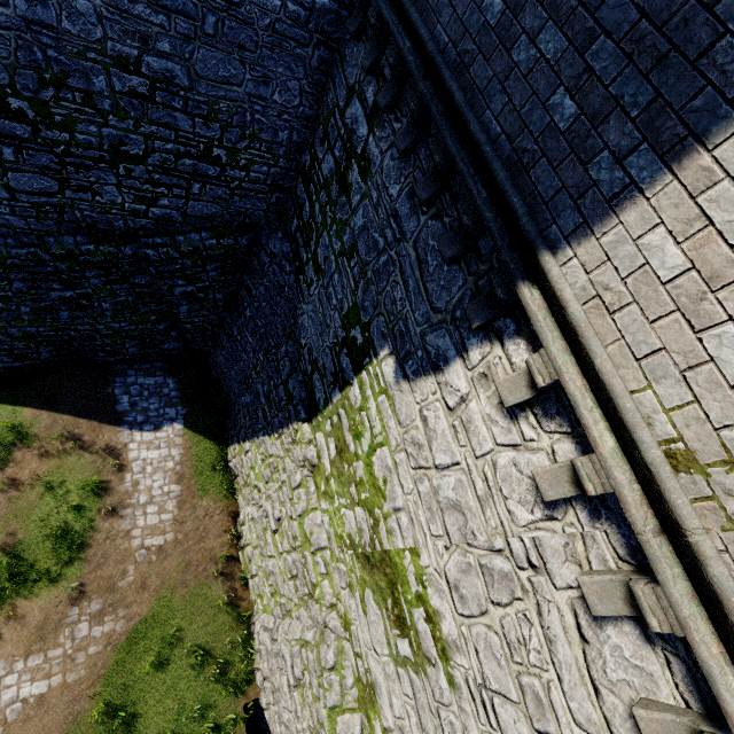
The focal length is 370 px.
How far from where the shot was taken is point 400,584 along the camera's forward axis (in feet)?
20.9

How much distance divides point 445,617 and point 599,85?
20.9 ft

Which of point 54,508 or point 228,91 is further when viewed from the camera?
point 54,508

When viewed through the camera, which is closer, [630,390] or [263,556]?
[630,390]

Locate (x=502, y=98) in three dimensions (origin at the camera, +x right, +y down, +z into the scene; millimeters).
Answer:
(1298, -2568, 3504)

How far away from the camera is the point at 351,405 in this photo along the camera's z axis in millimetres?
7625

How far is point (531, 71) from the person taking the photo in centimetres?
324

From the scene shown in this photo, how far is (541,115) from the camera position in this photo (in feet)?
10.4

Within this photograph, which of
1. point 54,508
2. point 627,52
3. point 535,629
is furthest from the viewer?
point 54,508

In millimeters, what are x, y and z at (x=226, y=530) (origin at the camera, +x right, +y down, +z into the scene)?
(-4818, 5605, 12586)

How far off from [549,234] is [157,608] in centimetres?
1384

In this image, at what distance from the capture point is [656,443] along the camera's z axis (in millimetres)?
2549

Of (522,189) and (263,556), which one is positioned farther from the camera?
(263,556)

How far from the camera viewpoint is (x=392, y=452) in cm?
637

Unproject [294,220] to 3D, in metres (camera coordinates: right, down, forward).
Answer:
(-1.98, -3.98, 10.00)

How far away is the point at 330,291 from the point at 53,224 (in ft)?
24.2

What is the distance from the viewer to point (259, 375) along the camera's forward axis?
12.0 meters

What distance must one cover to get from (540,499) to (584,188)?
3014 millimetres

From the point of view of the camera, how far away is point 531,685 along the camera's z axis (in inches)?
163

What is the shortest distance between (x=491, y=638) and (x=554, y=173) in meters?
5.28

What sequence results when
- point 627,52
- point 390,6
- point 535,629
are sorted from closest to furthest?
point 627,52 < point 535,629 < point 390,6

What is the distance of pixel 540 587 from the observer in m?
3.99

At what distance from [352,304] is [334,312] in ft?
2.85
